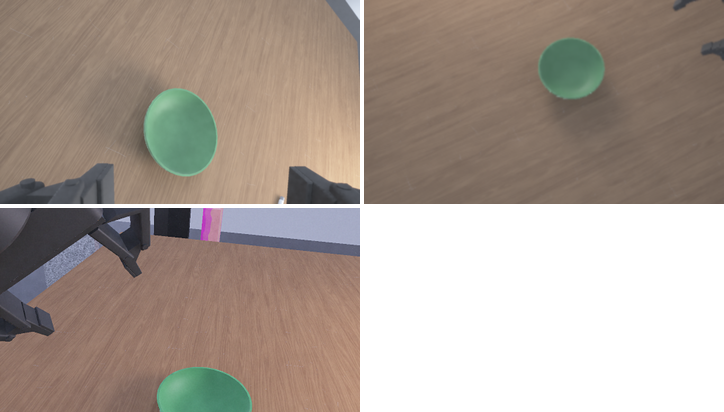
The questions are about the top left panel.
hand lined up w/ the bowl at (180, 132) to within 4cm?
No.
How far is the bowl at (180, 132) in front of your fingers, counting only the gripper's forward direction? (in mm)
I'd say 302mm.
